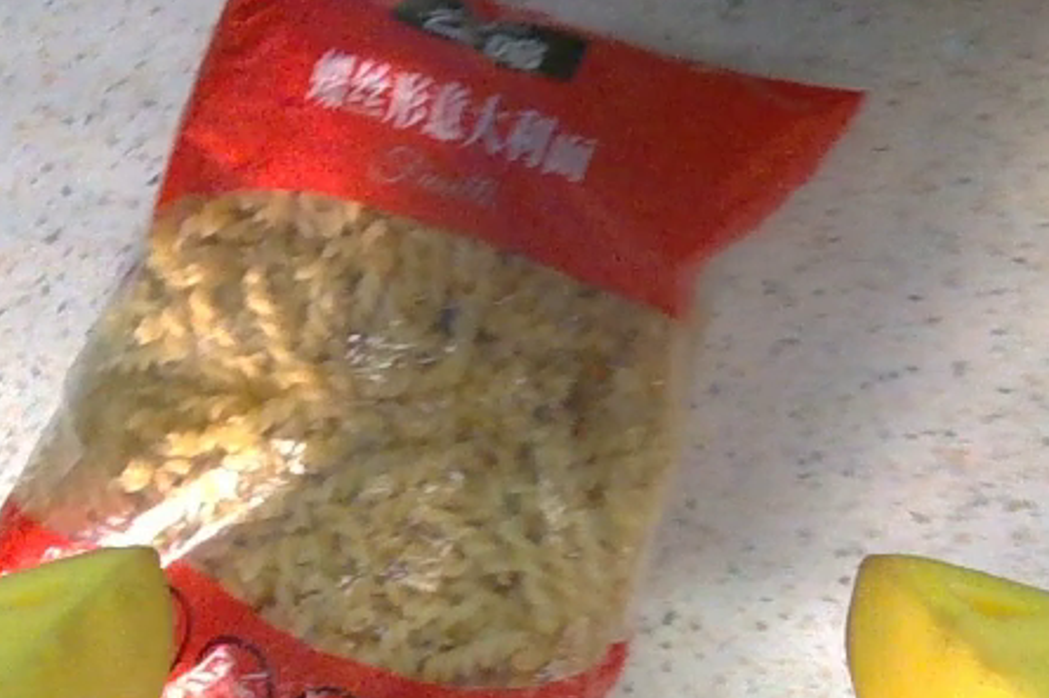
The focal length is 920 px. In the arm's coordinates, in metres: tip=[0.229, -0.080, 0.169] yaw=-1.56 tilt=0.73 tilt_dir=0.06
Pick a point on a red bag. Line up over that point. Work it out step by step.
Red bag: pixel (399, 385)
Spot straight below the gripper: (534, 547)
Error right in the image ~ -0.033 m
Error up in the image ~ 0.037 m
Image right, in the arm's axes = (cos(yaw), sin(yaw)) = (cos(-1.56), sin(-1.56)) = (0.011, -1.000)
Image up, in the arm's axes = (-sin(yaw), cos(yaw)) = (1.000, 0.011)
Move = error right * image right + error up * image up = -0.033 * (0.011, -1.000) + 0.037 * (1.000, 0.011) = (0.037, 0.033) m
New position = tip + move = (0.229, -0.080) + (0.037, 0.033) = (0.266, -0.047) m
Length of the move = sqrt(0.037**2 + 0.033**2) = 0.050 m
Lined up already (within 0.02 m)? 0.050 >= 0.02, so no
